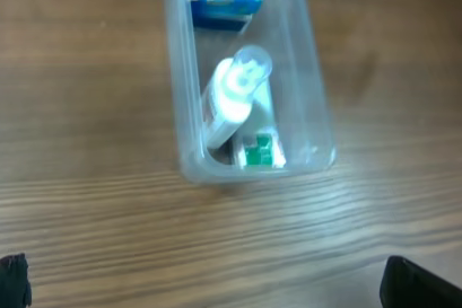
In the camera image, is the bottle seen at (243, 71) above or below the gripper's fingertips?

above

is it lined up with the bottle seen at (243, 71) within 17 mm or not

no

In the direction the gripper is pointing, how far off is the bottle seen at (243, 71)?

0.211 m

